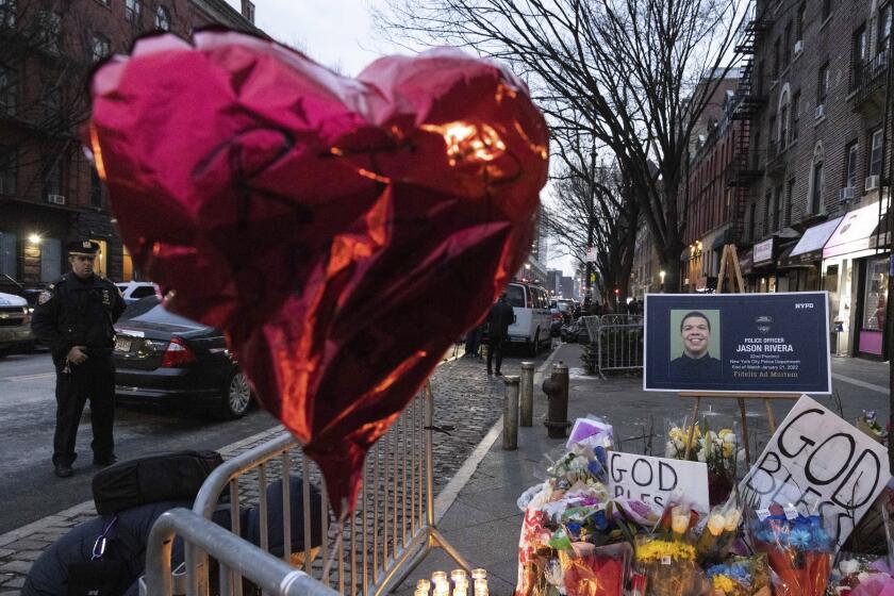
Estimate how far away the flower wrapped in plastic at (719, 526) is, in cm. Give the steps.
Opposite edges: (733, 495), (704, 567)
Actual size ≈ 28.4 cm
Size in the image = √((733 - 704)² + (567 - 495)²) = 78 px
Focal length ≈ 620 px
Distance = focal length · actual size / size in the image = 620 · 28.4 / 78 = 225.7 cm
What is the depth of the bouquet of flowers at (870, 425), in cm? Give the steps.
Opposite edges: (856, 417), (888, 441)
Actual size ≈ 22.1 cm
Size in the image = √((888 - 856)² + (441 - 417)²) = 40 px
Distance = focal length · actual size / size in the image = 620 · 22.1 / 40 = 342.6 cm
